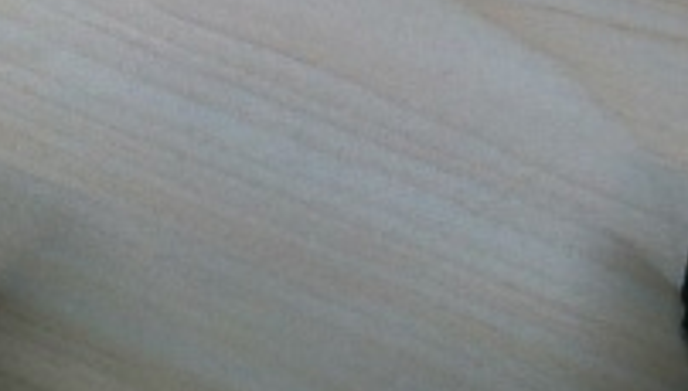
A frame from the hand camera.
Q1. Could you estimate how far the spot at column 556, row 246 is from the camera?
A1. 4.2 inches

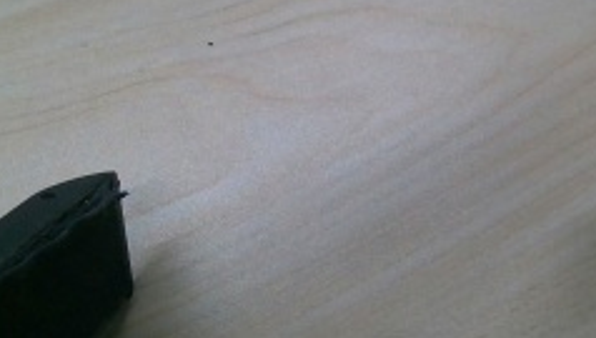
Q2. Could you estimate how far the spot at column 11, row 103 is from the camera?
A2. 4.7 inches

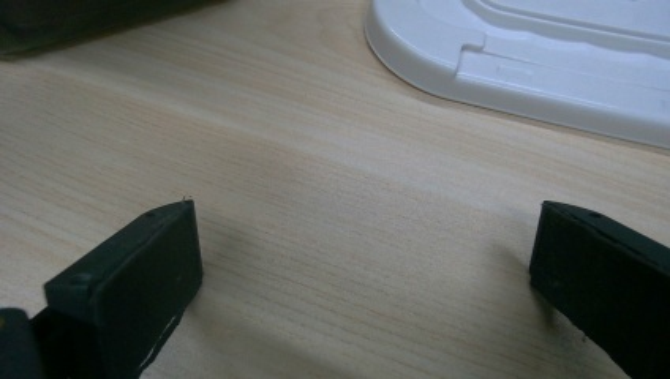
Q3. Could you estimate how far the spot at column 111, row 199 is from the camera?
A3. 4.2 inches

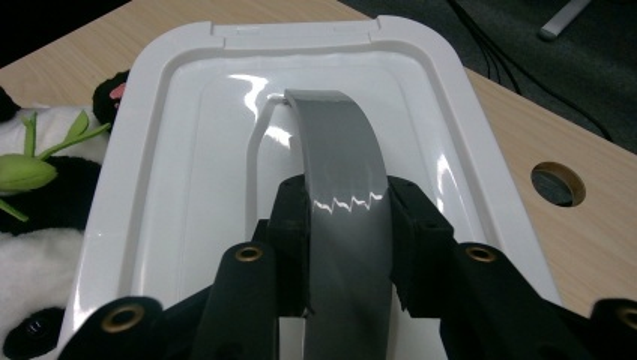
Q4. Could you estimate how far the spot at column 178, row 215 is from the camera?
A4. 6.8 inches

